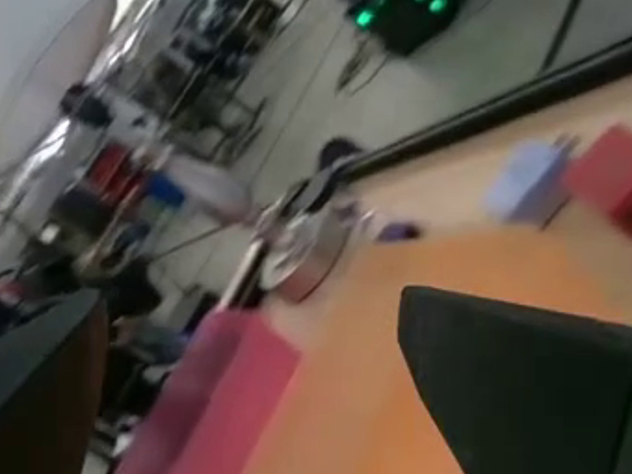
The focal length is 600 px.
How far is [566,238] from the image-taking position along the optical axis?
15.94 inches

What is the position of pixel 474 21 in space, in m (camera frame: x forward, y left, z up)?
(3.268, -0.798, 1.113)

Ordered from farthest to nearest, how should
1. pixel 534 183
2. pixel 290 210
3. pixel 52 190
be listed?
pixel 52 190 > pixel 290 210 > pixel 534 183

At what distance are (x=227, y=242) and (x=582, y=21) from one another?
8.696 ft

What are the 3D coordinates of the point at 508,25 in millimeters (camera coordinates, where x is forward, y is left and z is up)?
(2878, -844, 955)

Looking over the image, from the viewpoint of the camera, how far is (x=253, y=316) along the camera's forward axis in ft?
1.938

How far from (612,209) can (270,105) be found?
5378mm

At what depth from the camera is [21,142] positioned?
0.604 m

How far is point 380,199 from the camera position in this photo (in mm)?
689

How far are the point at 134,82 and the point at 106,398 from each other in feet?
14.557

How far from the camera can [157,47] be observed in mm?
4677

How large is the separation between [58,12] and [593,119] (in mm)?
460

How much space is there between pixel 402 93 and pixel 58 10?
3130 mm

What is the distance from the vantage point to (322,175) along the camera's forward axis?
822mm

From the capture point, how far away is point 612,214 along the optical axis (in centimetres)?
35.0

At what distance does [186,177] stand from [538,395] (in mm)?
633

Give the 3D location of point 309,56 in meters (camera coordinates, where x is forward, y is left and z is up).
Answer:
(5.293, 0.072, 1.571)

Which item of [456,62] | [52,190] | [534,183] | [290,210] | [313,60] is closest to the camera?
[534,183]

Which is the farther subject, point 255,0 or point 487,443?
point 255,0

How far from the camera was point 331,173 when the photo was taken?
798mm

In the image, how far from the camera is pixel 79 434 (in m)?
0.085

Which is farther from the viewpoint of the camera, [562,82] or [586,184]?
[562,82]

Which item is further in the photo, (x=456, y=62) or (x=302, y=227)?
(x=456, y=62)
